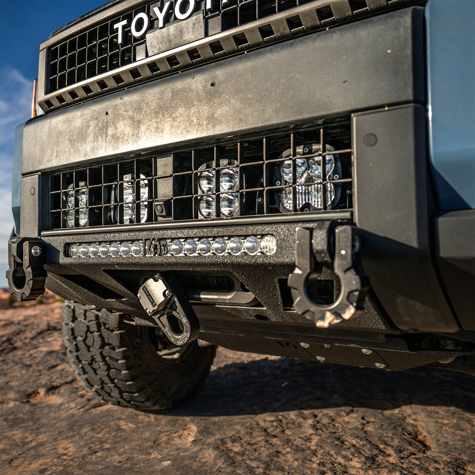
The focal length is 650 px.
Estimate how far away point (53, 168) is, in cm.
171.1
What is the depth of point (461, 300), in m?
1.253
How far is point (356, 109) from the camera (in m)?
1.268
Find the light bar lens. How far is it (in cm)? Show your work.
Pixel: (179, 247)
Edge pixels: (66, 250), (276, 244)
Apparent size = √((276 − 66)² + (250 − 244)²) = 210 px
Real size ≈ 47.0 cm
Distance = focal length × real size / apparent size = 650 × 47.0 / 210 = 145.5 cm
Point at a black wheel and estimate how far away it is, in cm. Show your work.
Pixel: (131, 359)
Edge pixels: (62, 333), (199, 384)
Apparent size = √((199 − 62)² + (384 − 333)²) = 146 px
Real size ≈ 46.8 cm
Distance = focal length × real size / apparent size = 650 × 46.8 / 146 = 208.4 cm
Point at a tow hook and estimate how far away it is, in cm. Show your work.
Pixel: (341, 270)
Edge pixels: (326, 327), (337, 227)
Apparent size = √((337 − 326)² + (327 − 227)²) = 101 px
Real size ≈ 19.1 cm
Distance = focal length × real size / apparent size = 650 × 19.1 / 101 = 122.9 cm
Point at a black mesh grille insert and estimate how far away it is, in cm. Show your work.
Pixel: (213, 181)
Edge pixels: (52, 202), (351, 164)
Apparent size = √((351 − 52)² + (202 − 164)²) = 301 px
Real size ≈ 69.1 cm
Distance = focal length × real size / apparent size = 650 × 69.1 / 301 = 149.2 cm
